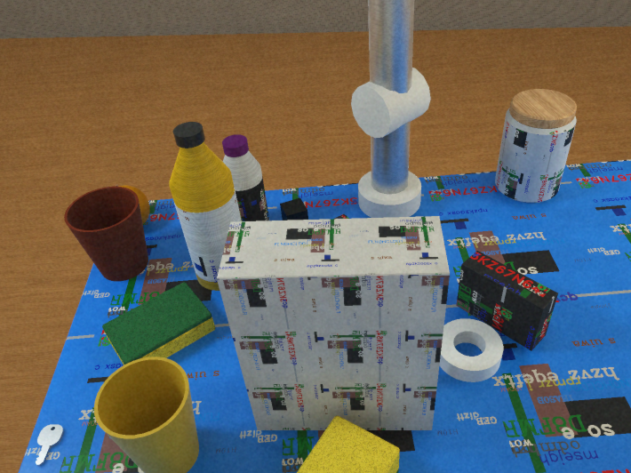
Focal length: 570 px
**Estimate how far from the lens the box near column 338, row 319 is. I need it in inches. Use a full sentence.**
Relative to the camera, the box near column 338, row 319 sits at a depth of 17.0 in.

**Estimate how far from the lens point column 294, row 228 is. I need it in inches. Use a full sentence.**
Relative to the camera, point column 294, row 228 sits at a depth of 17.4 in.

**Estimate how far from the lens the block near column 293, row 210 is. I need it in inches. Use a full sentence.**
Relative to the camera, the block near column 293, row 210 sits at a depth of 29.4 in.

**Estimate how far from the lens the bottle near column 245, row 179 is. I need it in inches. Use a full sentence.**
Relative to the camera, the bottle near column 245, row 179 sits at a depth of 27.2 in.

**Estimate how far from the lens point column 371, row 401 is. I need it in inches. Use a full sentence.**
Relative to the camera, point column 371, row 401 sits at a depth of 19.8 in.

**Estimate how far from the lens point column 587, row 162 is. I need it in inches. Use a full sentence.**
Relative to the camera, point column 587, row 162 sits at a depth of 92.3 in.

**Checking: how far is point column 121, row 190 from my camera right now? I need it in inches. Tell me briefly.**
Point column 121, row 190 sits 27.7 in from the camera.

